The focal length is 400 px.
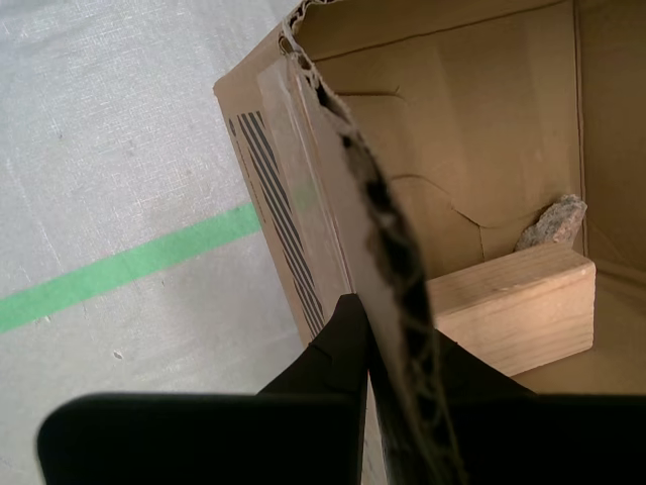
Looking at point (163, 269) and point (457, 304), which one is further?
point (163, 269)

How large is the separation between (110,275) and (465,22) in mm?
256

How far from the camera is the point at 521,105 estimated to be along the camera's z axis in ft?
0.78

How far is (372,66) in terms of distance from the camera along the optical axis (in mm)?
220

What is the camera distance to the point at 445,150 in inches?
9.34

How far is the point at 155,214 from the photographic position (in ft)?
0.81

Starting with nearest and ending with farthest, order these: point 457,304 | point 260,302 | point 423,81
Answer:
point 457,304, point 423,81, point 260,302

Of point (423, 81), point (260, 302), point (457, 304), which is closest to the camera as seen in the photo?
point (457, 304)

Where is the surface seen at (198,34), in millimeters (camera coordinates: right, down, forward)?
(-82, -133, 244)

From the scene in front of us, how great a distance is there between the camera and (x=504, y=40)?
22.5cm

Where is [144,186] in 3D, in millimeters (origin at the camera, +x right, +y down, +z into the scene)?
(-114, -38, 243)

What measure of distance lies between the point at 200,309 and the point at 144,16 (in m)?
0.18

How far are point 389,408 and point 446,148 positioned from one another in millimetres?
188

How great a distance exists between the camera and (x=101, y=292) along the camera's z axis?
242 mm

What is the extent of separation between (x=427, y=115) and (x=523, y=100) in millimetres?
61

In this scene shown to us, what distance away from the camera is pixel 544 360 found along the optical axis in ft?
0.67

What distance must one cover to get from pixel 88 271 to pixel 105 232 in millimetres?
26

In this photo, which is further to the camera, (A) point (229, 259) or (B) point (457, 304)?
(A) point (229, 259)

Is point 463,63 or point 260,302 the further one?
point 260,302

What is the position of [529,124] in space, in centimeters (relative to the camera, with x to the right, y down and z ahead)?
(12.2, -7.5, 24.0)

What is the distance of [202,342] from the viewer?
256mm

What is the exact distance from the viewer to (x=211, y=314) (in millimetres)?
256

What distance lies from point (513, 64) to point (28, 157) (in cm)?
28.9
